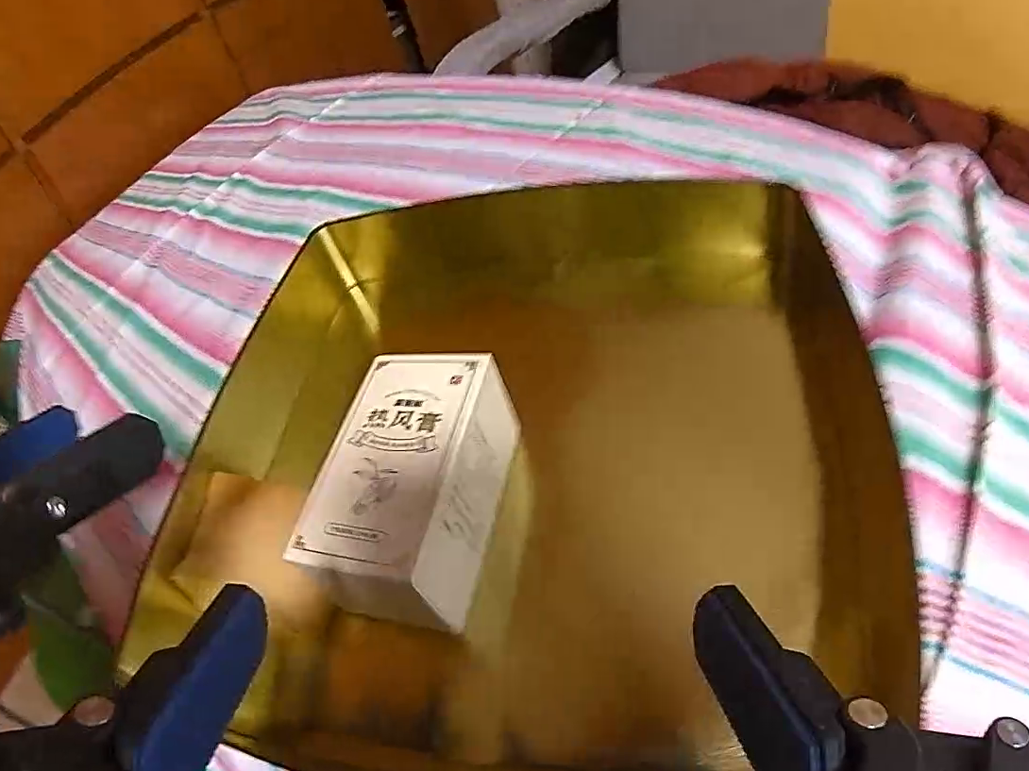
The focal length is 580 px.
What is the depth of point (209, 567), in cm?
21.7
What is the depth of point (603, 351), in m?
0.279
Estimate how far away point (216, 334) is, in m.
0.382
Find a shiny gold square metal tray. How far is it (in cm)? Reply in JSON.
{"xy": [850, 426], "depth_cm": 19.7}
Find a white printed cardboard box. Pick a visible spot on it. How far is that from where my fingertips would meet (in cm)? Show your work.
Where the fingertips would meet: pixel (482, 586), depth ≈ 12.9 cm
White printed cardboard box: pixel (406, 483), depth ≈ 19.4 cm
Forward = object depth − fingertip depth = 19.4 − 12.9 = 6.5 cm
Right of the fingertips ≈ -2.5 cm
Down from the fingertips ≈ -1.7 cm
Straight-line distance = √(forward² + right² + down²) = √(6.5² + (-2.5)² + (-1.7)²) = 7.2 cm
